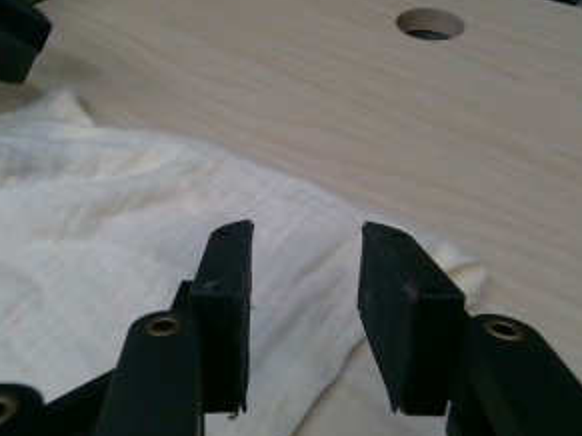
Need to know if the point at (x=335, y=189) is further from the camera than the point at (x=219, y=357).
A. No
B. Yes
B. Yes

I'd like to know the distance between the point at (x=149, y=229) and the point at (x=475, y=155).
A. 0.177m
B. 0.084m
A. 0.177m

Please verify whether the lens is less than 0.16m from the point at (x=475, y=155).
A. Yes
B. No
B. No

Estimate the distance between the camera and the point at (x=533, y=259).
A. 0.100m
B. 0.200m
B. 0.200m

